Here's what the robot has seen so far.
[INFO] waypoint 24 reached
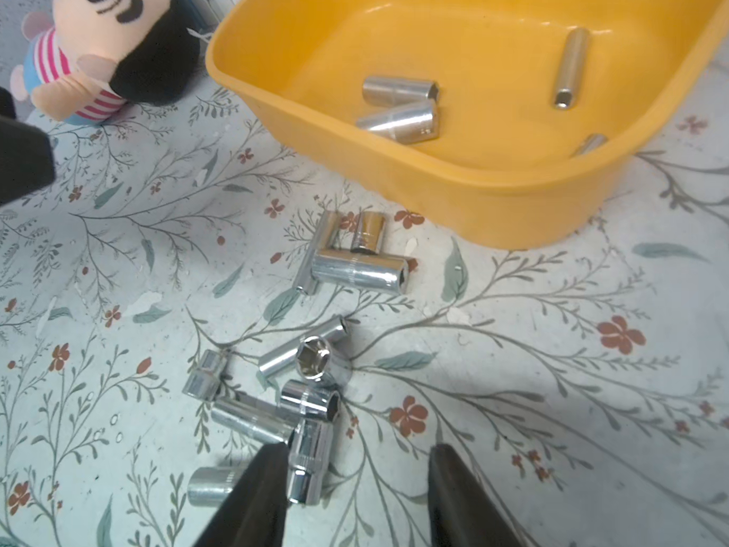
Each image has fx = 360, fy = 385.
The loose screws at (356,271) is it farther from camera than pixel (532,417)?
yes
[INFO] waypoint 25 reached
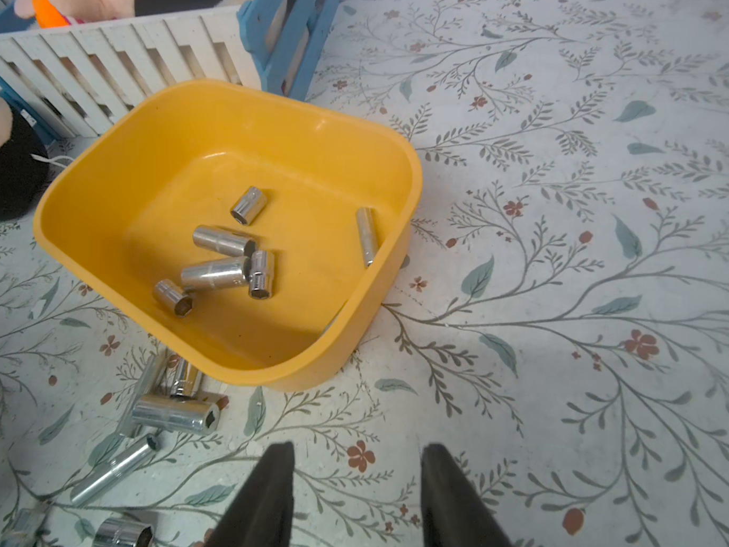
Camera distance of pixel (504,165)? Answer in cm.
27.7
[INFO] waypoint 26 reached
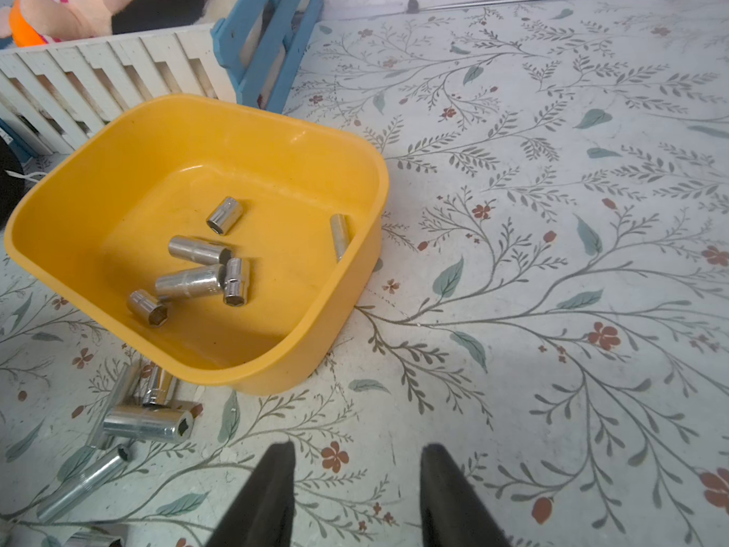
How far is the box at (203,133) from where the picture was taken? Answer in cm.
30.0
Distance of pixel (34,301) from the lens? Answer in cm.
28.2
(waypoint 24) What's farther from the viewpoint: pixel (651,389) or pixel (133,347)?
pixel (133,347)
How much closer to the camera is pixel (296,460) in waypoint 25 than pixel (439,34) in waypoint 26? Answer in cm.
20.1
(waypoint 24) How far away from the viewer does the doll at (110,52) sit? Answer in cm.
27.3
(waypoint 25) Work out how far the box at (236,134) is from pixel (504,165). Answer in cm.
22.4
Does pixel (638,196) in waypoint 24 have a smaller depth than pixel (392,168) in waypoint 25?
yes
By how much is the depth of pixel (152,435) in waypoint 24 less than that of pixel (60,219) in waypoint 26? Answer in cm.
6.5
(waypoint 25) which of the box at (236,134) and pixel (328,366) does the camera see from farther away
box at (236,134)
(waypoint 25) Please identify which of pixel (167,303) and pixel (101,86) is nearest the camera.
pixel (167,303)
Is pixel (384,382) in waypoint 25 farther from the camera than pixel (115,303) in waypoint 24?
no
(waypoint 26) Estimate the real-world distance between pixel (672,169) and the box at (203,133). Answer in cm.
36.5
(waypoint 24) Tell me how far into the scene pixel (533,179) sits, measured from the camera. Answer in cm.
10.8
